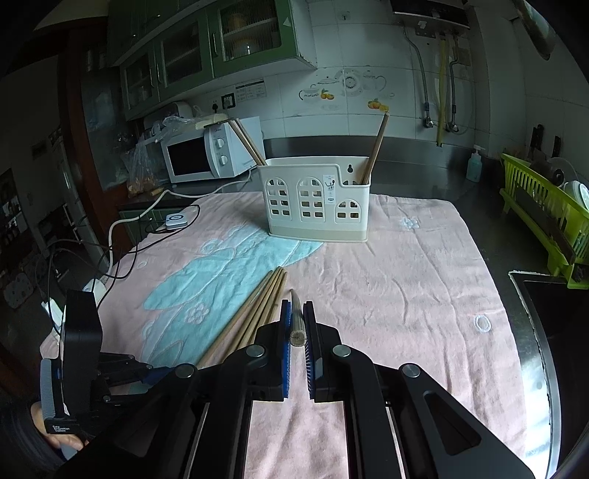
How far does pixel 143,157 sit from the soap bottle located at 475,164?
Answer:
1.688 m
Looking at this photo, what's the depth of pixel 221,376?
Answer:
0.064 m
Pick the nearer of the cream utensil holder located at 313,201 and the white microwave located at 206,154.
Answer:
the cream utensil holder
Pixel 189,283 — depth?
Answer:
0.355 m
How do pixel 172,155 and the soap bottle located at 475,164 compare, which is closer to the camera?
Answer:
the soap bottle located at 475,164
